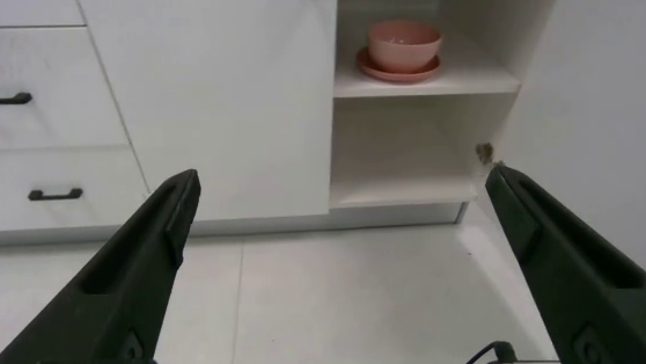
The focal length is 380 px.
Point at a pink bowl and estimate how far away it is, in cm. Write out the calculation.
Location: (411, 51)
Endpoints: (368, 46), (439, 46)
Size in pixels = 439 - 368 = 71 px
Actual size ≈ 13.0 cm
Depth = focal length * actual size / size in pixels = 380 * 13.0 / 71 = 69.6 cm
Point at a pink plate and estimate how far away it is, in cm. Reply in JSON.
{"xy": [365, 64], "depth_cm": 74.6}
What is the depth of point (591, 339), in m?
0.08
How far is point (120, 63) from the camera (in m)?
0.62
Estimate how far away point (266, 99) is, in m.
0.69
